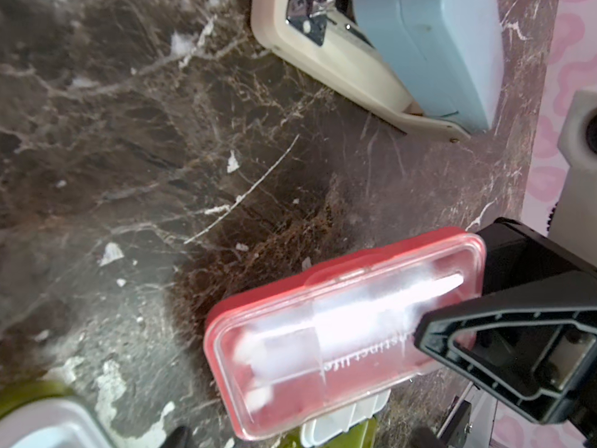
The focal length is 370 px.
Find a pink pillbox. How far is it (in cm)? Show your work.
Position in the image: (334, 335)
Opposite edges: (216, 380), (482, 278)
Apparent size = sqrt((482 - 216)^2 + (380 - 278)^2) = 285 px
Actual size: about 11.3 cm
Distance from the camera = focal length * actual size / apparent size = 370 * 11.3 / 285 = 14.7 cm
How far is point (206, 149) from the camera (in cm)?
12.9
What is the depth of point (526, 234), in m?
0.192
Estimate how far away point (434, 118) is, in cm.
19.2
